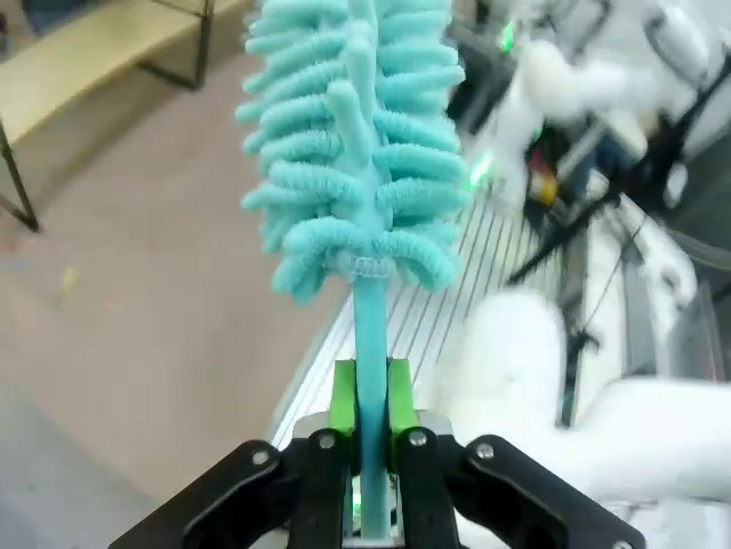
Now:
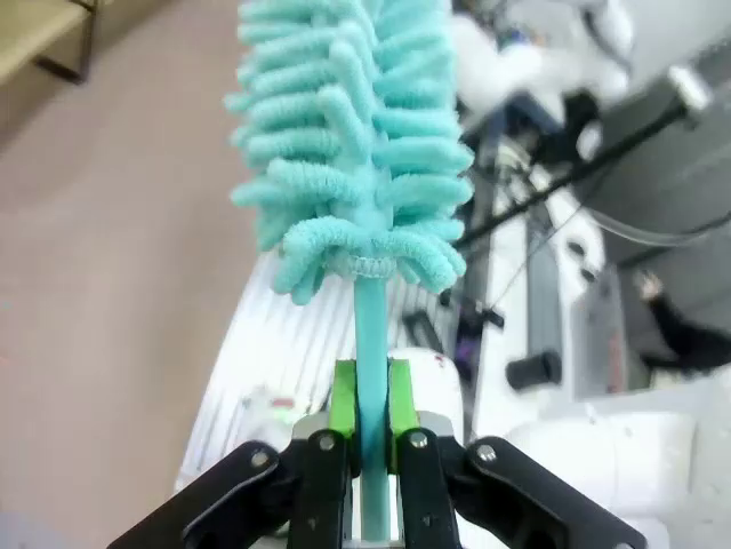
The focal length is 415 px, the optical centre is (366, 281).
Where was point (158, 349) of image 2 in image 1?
[251, 314]
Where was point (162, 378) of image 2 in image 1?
[252, 341]
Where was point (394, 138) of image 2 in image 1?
moved
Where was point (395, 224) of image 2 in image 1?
moved
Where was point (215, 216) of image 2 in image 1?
hidden
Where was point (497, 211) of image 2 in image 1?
[590, 239]
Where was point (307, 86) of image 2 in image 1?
moved
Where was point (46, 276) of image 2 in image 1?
[150, 237]
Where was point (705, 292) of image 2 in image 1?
out of view
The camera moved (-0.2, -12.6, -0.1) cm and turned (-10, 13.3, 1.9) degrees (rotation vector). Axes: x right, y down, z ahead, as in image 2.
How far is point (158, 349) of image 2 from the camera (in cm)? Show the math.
Match in image 1: (251, 314)
Lens distortion: too large to triangulate
Estimated depth ≈ 48.6 cm
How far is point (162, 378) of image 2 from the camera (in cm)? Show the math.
Match in image 1: (252, 341)
Lens distortion: too large to triangulate
Estimated depth ≈ 47.6 cm
